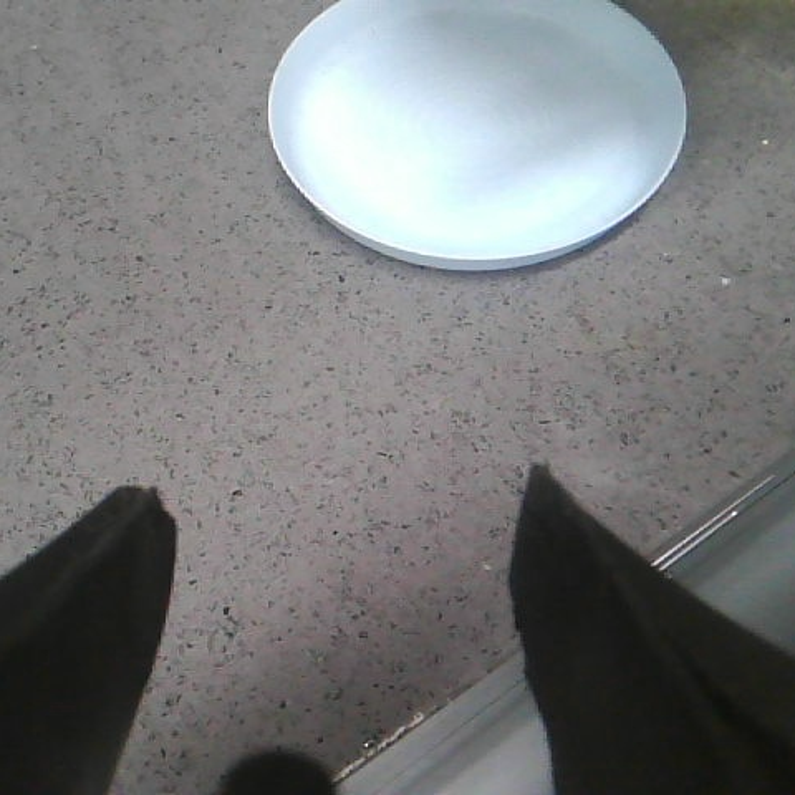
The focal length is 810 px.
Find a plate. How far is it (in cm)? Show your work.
Location: (464, 133)
Endpoints: (270, 134), (683, 134)
Span in pixels = 683 − 270 = 413 px
Real span ≈ 17.8 cm
Depth = focal length × real span ÷ span in pixels = 810 × 17.8 ÷ 413 = 34.9 cm
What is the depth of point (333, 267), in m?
0.34
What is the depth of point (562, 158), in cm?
36.3
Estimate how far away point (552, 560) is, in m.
0.11
